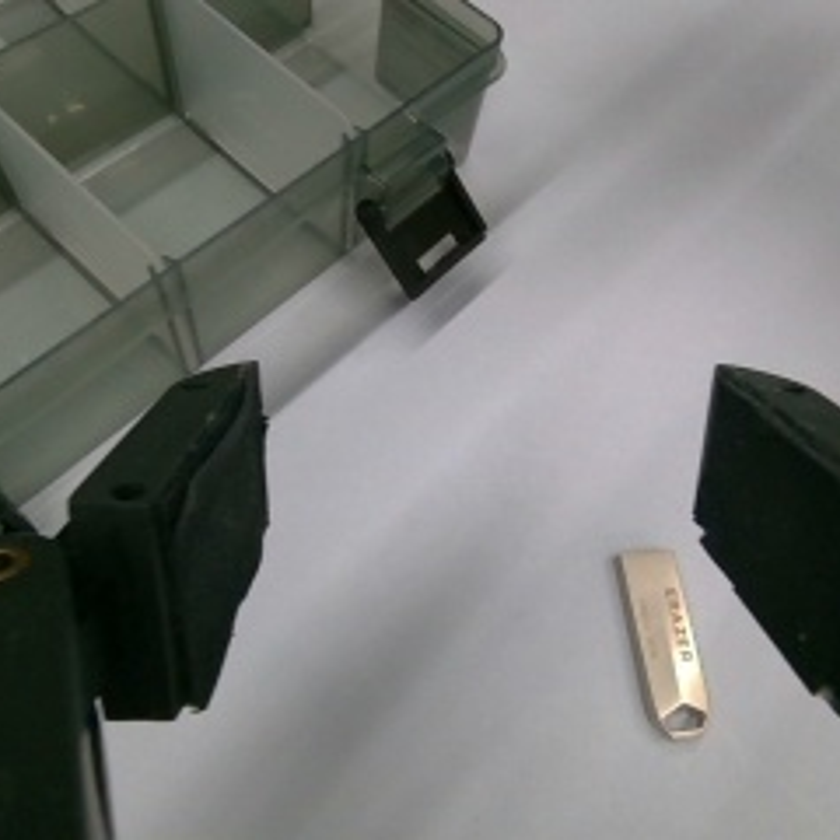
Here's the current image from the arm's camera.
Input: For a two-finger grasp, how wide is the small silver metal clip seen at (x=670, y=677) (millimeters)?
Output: 13 millimeters
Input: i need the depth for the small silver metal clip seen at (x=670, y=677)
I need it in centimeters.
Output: 15.4 centimeters
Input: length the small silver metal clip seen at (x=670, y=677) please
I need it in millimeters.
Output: 38 millimeters
